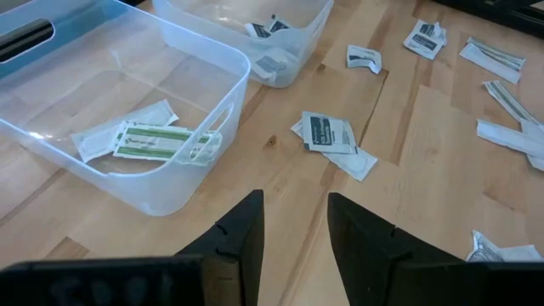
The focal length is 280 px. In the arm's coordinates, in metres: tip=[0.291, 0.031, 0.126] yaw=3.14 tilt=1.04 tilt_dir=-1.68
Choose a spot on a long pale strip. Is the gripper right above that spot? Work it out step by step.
Long pale strip: pixel (507, 137)
Going straight down, the gripper lands at: (259, 284)
Error right in the image ≈ 0.294 m
Error up in the image ≈ 0.172 m
Image right, in the arm's axes = (cos(yaw), sin(yaw)) = (cos(3.14), sin(3.14)) = (-1.000, 0.002)
Image up, in the arm's axes = (-sin(yaw), cos(yaw)) = (-0.002, -1.000)
Move = error right × image right + error up × image up = 0.294 × (-1.000, 0.002) + 0.172 × (-0.002, -1.000) = (-0.294, -0.171) m
Target = tip + move = (0.291, 0.031) + (-0.294, -0.171) = (-0.003, -0.140) m
Length of the move = √((-0.294)² + (-0.171)²) = 0.340 m
Lined up (within 0.02 m)? 0.340 ≥ 0.02, so no
